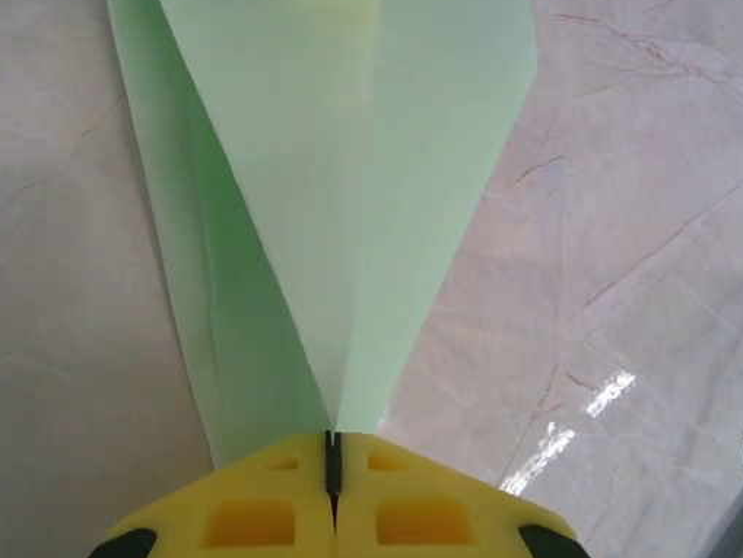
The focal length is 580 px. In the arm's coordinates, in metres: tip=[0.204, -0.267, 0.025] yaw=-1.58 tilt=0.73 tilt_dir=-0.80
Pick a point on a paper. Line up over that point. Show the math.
Paper: at (362, 101)
Where the gripper would land: (302, 448)
Offset right in the picture: about 0.012 m
Offset up in the picture: about 0.063 m
Picture right, in the arm's axes = (cos(yaw), sin(yaw)) = (cos(-1.58), sin(-1.58)) = (-0.009, -1.000)
Picture up, in the arm's axes = (-sin(yaw), cos(yaw)) = (1.000, -0.009)
Move = offset right * picture right + offset up * picture up = 0.012 * (-0.009, -1.000) + 0.063 * (1.000, -0.009) = (0.063, -0.013) m
Target = tip + move = (0.204, -0.267) + (0.063, -0.013) = (0.267, -0.280) m
Distance to move = sqrt(0.063^2 + (-0.013)^2) = 0.064 m
Already lined up (within 0.02 m)? 0.064 >= 0.02, so no
